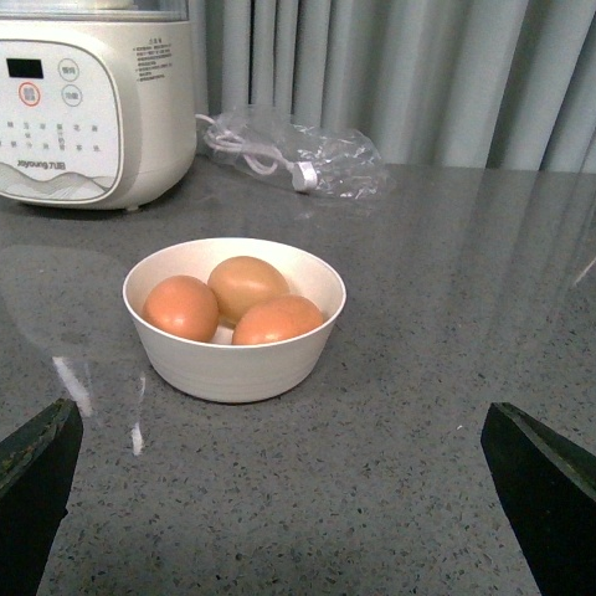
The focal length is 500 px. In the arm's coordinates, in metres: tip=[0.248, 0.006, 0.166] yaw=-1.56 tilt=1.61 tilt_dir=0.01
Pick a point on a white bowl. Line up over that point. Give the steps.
White bowl: pixel (235, 354)
Going straight down, the gripper lands: below the image
Error right in the image ≈ -0.008 m
Error up in the image ≈ 0.109 m
Image right, in the arm's axes = (cos(yaw), sin(yaw)) = (cos(-1.56), sin(-1.56)) = (0.011, -1.000)
Image up, in the arm's axes = (-sin(yaw), cos(yaw)) = (1.000, 0.011)
Move = error right × image right + error up × image up = -0.008 × (0.011, -1.000) + 0.109 × (1.000, 0.011) = (0.109, 0.009) m
New position = tip + move = (0.248, 0.006) + (0.109, 0.009) = (0.357, 0.015) m
Distance to move = √(0.109² + 0.009²) = 0.109 m
Lined up to begin with (within 0.02 m)? 0.109 ≥ 0.02, so no
